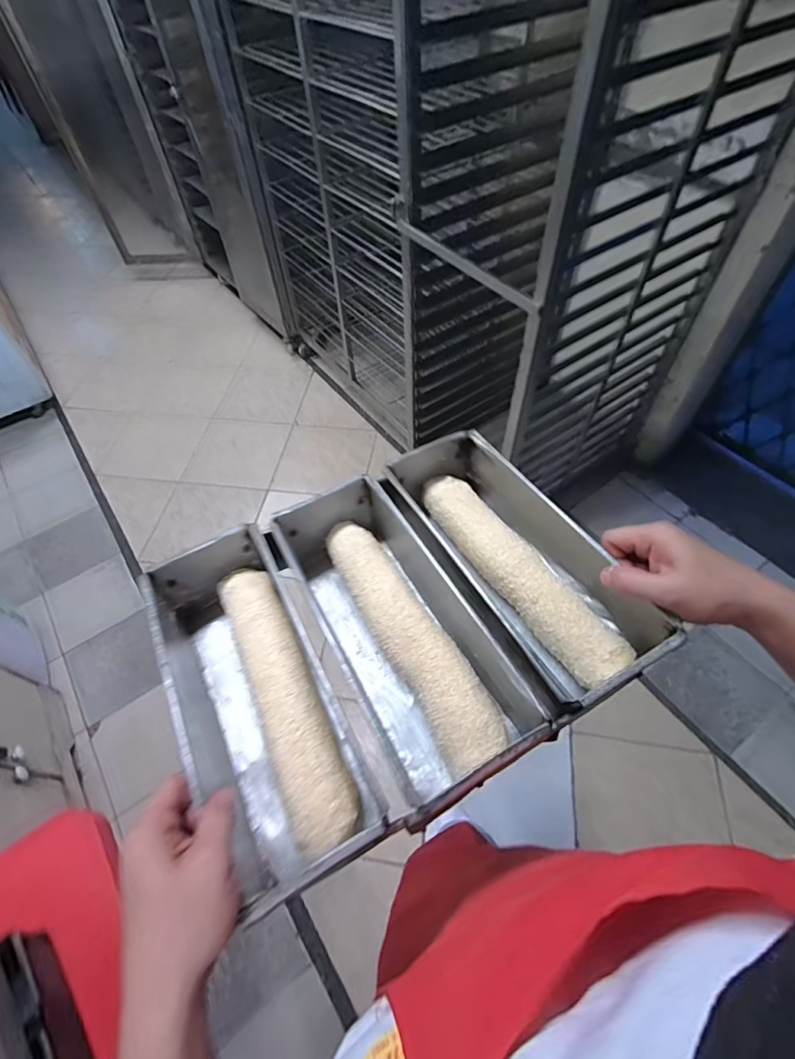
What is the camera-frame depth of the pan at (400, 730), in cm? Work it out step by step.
Edge pixels: (186, 779), (604, 548)
Real size across the line of sight ≈ 47.8 cm
Size in the image = √((604 − 186)² + (779 − 548)²) = 478 px
Focal length ≈ 480 px
Depth = focal length × real size / size in the image = 480 × 47.8 / 478 = 48.0 cm
